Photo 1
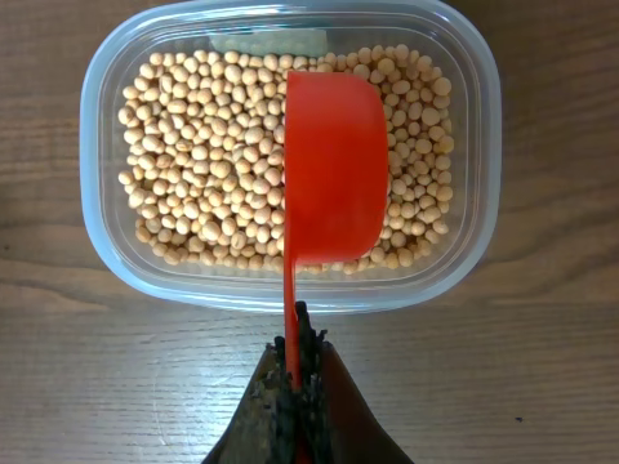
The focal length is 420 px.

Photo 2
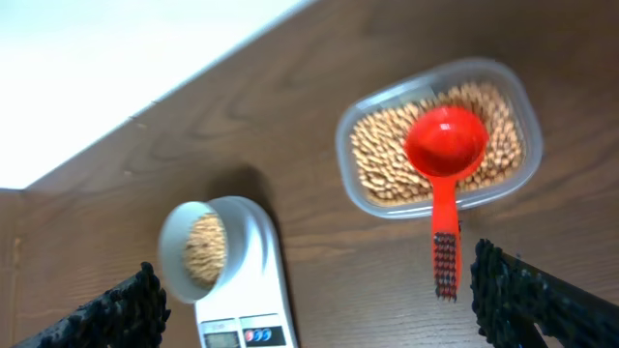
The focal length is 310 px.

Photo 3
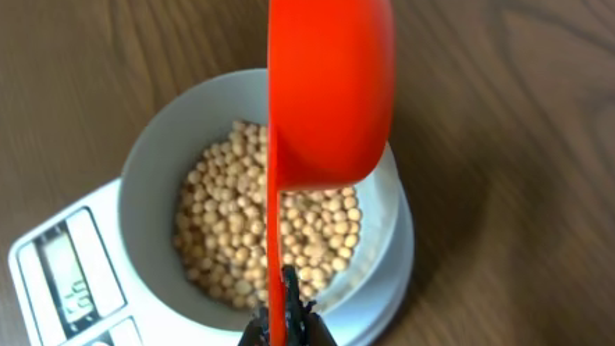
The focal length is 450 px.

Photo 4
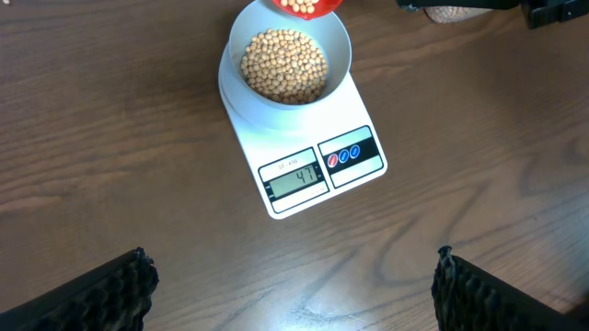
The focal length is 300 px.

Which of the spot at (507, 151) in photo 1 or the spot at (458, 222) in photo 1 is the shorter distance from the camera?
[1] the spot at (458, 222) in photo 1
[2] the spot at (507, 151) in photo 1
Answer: 1
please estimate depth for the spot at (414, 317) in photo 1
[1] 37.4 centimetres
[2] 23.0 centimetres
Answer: 2
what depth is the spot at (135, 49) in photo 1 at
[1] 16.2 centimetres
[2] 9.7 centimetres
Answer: 1
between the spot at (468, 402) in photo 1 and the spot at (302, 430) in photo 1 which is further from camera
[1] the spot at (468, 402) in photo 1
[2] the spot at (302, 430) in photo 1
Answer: 1
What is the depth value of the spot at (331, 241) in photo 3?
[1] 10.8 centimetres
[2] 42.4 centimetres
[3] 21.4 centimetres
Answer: 3
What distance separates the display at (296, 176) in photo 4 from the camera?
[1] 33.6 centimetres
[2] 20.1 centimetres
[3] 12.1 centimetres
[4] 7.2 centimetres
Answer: 1
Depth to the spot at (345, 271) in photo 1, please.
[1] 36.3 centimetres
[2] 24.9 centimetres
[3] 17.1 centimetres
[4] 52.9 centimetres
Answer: 3
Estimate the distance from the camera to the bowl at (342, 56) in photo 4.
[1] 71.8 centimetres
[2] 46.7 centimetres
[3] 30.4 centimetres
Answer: 3
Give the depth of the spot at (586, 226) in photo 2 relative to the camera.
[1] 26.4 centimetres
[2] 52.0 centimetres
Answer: 1
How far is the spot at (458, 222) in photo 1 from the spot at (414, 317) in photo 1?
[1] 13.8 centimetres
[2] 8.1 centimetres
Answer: 2
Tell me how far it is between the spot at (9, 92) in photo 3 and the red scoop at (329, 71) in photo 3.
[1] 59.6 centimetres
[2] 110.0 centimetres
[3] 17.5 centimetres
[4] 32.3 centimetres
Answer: 4
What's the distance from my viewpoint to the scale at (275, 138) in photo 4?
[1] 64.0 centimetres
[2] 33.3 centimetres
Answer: 2
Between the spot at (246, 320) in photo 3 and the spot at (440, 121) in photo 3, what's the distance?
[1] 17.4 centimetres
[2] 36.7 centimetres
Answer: 1
